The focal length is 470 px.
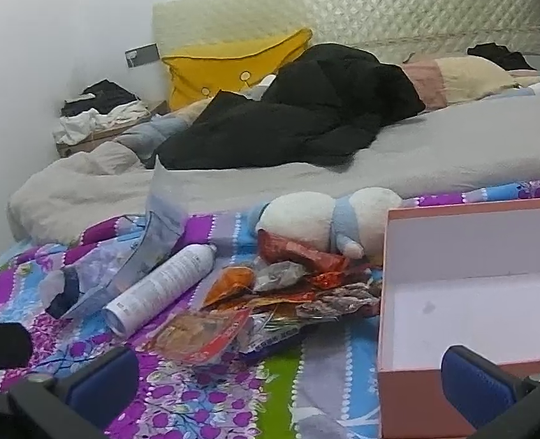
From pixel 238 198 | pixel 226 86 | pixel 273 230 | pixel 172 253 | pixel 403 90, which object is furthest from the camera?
pixel 226 86

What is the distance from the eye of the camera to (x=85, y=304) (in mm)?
667

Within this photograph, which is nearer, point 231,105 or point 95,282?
point 95,282

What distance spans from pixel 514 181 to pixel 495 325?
0.374 meters

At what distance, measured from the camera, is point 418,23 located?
1.883 meters

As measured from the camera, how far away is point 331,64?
1135mm

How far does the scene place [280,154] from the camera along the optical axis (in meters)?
1.016

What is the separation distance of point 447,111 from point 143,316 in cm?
85.7

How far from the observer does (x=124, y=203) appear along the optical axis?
98.2 cm

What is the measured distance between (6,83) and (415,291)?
1.704m

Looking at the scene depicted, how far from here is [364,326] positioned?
573mm

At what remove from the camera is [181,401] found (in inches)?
20.24

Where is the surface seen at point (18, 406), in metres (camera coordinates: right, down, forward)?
(-0.046, 0.034, 0.073)

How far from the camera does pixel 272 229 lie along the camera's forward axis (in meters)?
0.710

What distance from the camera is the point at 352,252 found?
678 millimetres

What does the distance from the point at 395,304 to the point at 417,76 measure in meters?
0.908

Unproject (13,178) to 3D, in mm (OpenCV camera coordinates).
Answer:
(-989, -162, 1629)

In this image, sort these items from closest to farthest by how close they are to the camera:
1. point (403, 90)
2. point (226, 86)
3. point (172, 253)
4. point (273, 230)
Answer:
1. point (273, 230)
2. point (172, 253)
3. point (403, 90)
4. point (226, 86)

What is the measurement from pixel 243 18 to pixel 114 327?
66.37 inches

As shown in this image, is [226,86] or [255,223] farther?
[226,86]

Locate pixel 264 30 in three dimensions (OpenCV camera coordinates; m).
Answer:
(-0.028, -0.834, 1.983)

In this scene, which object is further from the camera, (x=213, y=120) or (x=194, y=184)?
(x=213, y=120)

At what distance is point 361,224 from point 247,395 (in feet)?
0.980
